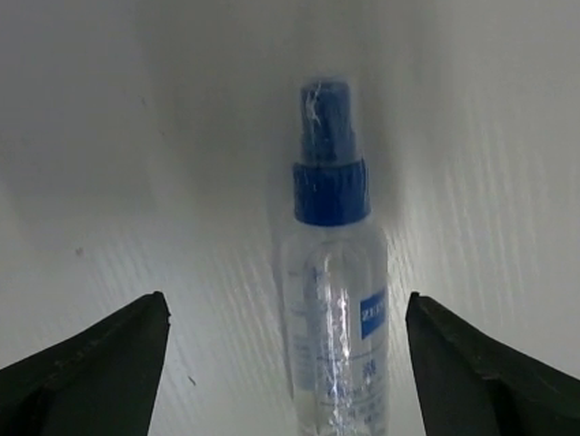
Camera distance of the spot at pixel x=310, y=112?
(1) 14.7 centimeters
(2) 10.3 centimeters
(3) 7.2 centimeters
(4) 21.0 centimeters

1

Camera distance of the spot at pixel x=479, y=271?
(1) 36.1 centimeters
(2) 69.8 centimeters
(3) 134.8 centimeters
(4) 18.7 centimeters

4

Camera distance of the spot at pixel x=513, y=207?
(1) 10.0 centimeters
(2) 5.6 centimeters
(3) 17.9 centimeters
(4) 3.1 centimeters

3

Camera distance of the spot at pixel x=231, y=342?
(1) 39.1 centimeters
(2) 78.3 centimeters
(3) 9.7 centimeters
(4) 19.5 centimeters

4

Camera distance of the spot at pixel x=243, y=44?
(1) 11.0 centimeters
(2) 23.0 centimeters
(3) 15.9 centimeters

3

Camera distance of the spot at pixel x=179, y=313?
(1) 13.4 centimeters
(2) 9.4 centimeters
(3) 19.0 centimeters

3

